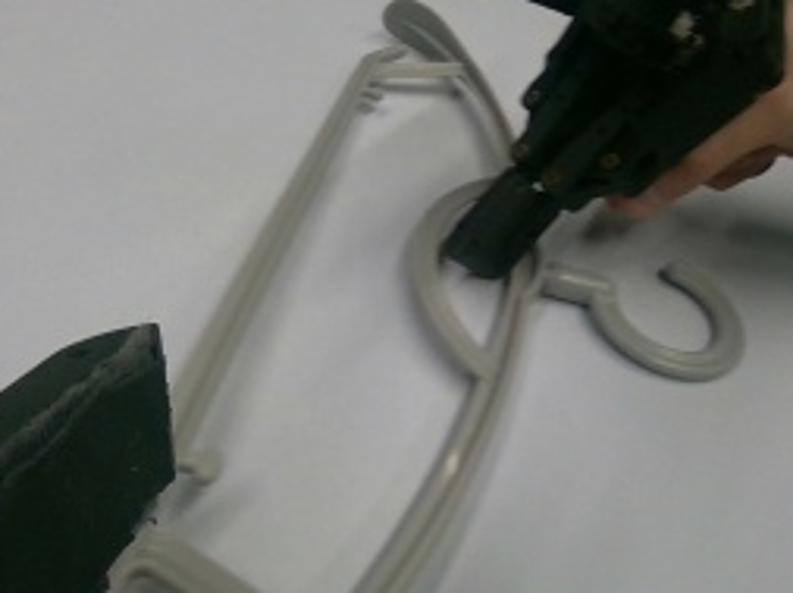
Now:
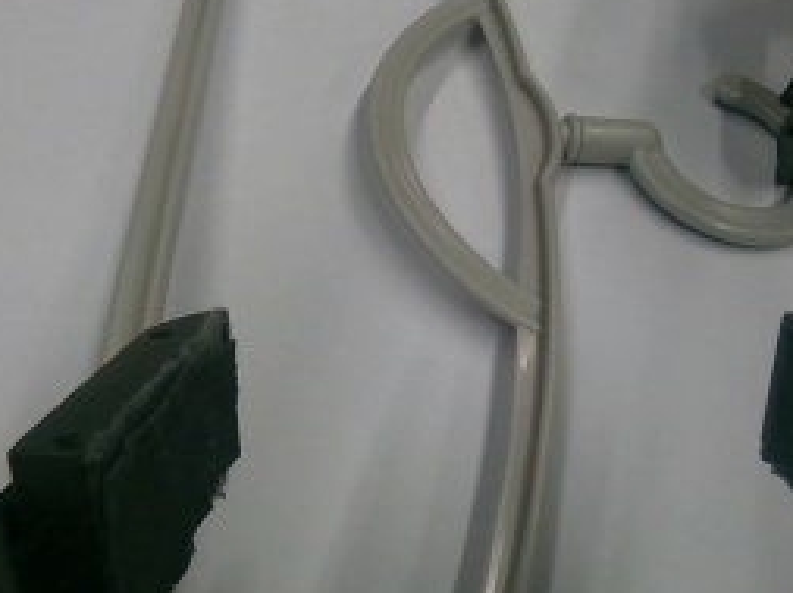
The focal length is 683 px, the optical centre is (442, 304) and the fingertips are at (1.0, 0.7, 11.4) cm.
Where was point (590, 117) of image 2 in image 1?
[567, 266]
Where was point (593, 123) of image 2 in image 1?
[568, 271]
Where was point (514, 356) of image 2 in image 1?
[471, 399]
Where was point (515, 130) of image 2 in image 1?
[513, 267]
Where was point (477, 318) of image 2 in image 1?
[457, 378]
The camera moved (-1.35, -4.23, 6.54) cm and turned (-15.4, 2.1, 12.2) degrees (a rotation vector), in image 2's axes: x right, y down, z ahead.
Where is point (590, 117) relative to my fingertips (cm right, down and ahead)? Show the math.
Match in image 1: (567, 266)
Lens distortion: small
With the camera's turn undone = (567, 266) rotated by (15.4, -2.1, -12.2) degrees = (516, 52)
Shift in x = 516 − 590 = -74 px
Pixels from centre = 516 − 442 = 74 px
Depth = (focal length × move right − pixels from centre × move ahead) / shift = (683 × (-1.35) − 74 × 6.54) / (-74) = (-922.05 − 483.96) / (-74) = -1406.01 / (-74) = 19.0 cm
Right of the camera = (x − centre x) × depth / focal length = (590 − 442) × 19.0 / 683 = 4.1 cm
Down from the camera = (y − centre y) × depth / focal length = (117 − 304) × 19.0 / 683 = -5.2 cm
From the fingertips = (right, down, depth) − fingertips = (4.1, -5.2, 19.0) − (1.0, 0.7, 11.4) = (3.1, -5.9, 7.6) cm
Between the fingers? no
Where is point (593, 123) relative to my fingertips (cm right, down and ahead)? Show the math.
Match in image 1: (568, 271)
Lens distortion: small
With the camera's turn undone = (568, 271) rotated by (15.4, -2.1, -12.2) degrees = (518, 57)
Shift in x = 518 − 593 = -75 px
Pixels from centre = 518 − 442 = 76 px
Depth = (focal length × move right − pixels from centre × move ahead) / shift = (683 × (-1.35) − 76 × 6.54) / (-75) = (-922.05 − 497.04) / (-75) = -1419.09 / (-75) = 18.9 cm
Right of the camera = (x − centre x) × depth / focal length = (593 − 442) × 18.9 / 683 = 4.2 cm
Down from the camera = (y − centre y) × depth / focal length = (123 − 304) × 18.9 / 683 = -5.0 cm
From the fingertips = (right, down, depth) − fingertips = (4.2, -5.0, 18.9) − (1.0, 0.7, 11.4) = (3.2, -5.7, 7.5) cm
Between the fingers? no
